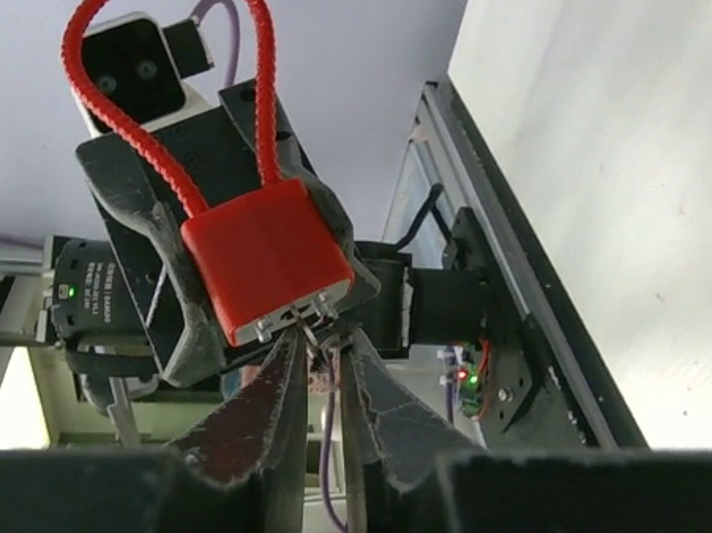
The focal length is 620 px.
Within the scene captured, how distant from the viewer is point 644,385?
32.6 centimetres

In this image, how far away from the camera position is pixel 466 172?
22.36 inches

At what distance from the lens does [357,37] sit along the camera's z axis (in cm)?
66.3

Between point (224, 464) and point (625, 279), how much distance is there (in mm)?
321

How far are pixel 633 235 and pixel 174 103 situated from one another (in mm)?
248

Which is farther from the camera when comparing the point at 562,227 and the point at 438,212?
the point at 438,212

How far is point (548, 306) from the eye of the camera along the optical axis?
431mm

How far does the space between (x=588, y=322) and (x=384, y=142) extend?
1.432 feet

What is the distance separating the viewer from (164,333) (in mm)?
208

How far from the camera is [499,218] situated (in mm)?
505

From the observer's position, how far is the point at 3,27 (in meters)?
0.601

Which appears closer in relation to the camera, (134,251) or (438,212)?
(134,251)

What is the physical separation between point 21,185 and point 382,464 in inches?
30.71

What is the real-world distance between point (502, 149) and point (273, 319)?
405 mm

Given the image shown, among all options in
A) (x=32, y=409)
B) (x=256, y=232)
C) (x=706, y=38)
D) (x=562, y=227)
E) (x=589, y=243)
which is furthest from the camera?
(x=32, y=409)

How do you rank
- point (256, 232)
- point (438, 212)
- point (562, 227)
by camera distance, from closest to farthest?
point (256, 232), point (562, 227), point (438, 212)

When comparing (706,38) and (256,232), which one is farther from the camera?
(706,38)

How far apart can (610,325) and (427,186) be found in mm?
355

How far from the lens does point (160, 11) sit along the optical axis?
61.3cm

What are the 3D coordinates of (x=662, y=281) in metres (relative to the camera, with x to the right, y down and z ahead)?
(0.155, 0.008, 0.316)

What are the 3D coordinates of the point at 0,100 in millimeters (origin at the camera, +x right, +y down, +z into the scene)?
(-386, -181, 651)

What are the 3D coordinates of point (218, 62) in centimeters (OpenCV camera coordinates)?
(-14.8, -22.1, 65.9)

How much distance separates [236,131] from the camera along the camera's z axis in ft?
0.812
